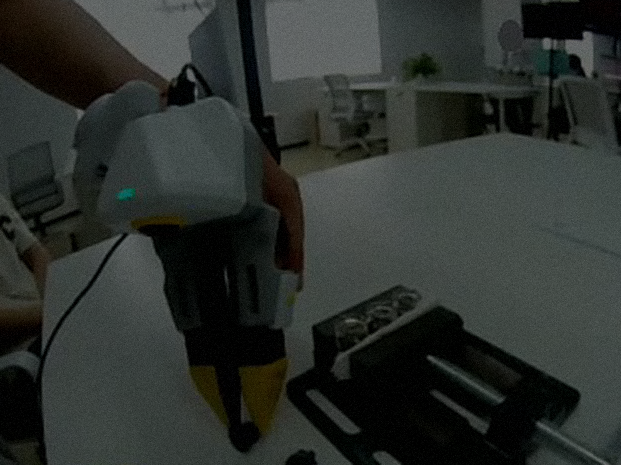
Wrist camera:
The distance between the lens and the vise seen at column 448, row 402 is 22.5 centimeters.
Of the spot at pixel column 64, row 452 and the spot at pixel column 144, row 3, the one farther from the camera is the spot at pixel column 144, row 3.
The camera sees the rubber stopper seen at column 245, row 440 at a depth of 23.6 centimeters.
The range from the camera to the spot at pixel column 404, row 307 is 27.4 centimeters.
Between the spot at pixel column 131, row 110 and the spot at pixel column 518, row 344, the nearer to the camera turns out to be the spot at pixel column 131, row 110.
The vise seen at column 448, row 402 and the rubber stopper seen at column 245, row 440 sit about 12.7 centimeters from each other.
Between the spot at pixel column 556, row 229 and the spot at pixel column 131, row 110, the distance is 50.0 centimeters.
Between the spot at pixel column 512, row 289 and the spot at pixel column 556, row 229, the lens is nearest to the spot at pixel column 512, row 289.
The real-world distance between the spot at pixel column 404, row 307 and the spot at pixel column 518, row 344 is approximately 10.6 centimeters.
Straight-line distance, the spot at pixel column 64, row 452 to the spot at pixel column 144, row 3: 460.7 centimeters.
